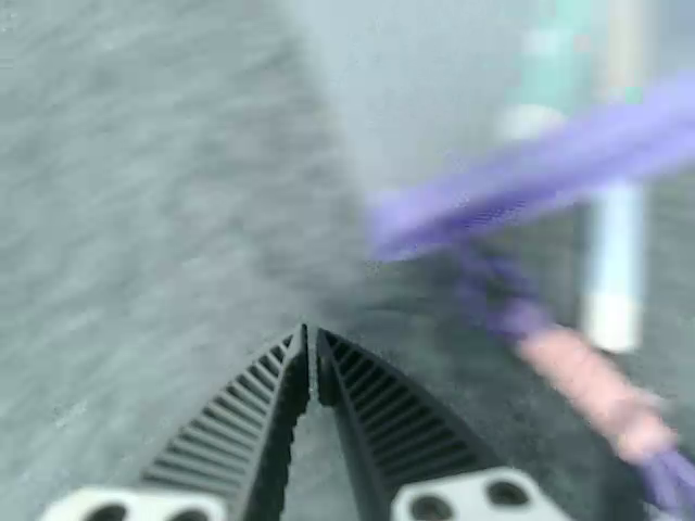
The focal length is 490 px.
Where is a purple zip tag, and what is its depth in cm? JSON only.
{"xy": [623, 141], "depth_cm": 16.2}
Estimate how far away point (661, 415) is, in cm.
14.1
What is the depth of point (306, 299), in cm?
15.7
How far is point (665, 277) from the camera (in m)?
0.150
